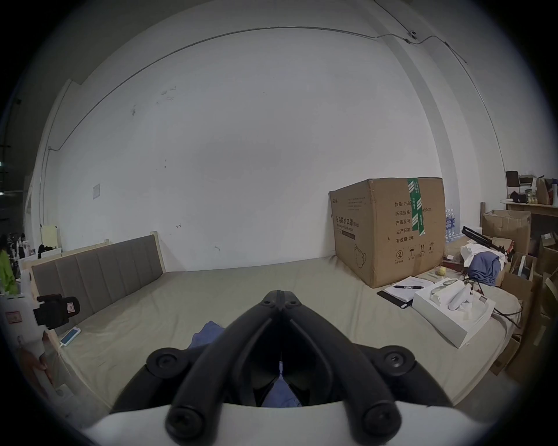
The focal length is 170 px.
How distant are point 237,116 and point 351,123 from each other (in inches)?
37.95

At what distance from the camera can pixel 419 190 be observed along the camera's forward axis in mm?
602

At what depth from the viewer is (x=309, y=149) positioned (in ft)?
3.91

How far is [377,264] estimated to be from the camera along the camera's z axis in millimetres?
640

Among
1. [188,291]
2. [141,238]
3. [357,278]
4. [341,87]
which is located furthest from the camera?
[341,87]

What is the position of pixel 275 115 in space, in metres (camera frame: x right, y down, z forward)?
(-0.023, -0.880, 1.166)

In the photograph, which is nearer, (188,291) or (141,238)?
(188,291)

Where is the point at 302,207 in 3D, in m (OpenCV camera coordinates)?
(0.175, -0.121, 1.232)

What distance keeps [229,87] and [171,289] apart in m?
1.70

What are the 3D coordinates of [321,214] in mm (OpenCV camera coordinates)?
(325, -70, 1237)

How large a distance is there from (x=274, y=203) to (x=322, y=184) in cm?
39.6

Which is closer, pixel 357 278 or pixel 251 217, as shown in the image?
pixel 357 278

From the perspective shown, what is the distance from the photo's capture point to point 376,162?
1.20m

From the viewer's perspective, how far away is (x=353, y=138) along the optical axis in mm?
1178

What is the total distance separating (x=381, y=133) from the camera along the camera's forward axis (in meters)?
1.17

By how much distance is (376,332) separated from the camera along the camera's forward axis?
0.38 meters

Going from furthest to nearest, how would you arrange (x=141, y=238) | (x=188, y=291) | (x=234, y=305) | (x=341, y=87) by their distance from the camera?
(x=341, y=87) > (x=141, y=238) > (x=188, y=291) > (x=234, y=305)

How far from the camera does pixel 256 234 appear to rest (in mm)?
1246

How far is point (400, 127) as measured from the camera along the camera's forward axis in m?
1.16

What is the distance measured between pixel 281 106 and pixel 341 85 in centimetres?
65.9

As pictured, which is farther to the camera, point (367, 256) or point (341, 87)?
point (341, 87)

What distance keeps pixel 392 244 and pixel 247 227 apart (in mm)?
972

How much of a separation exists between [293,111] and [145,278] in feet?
5.85
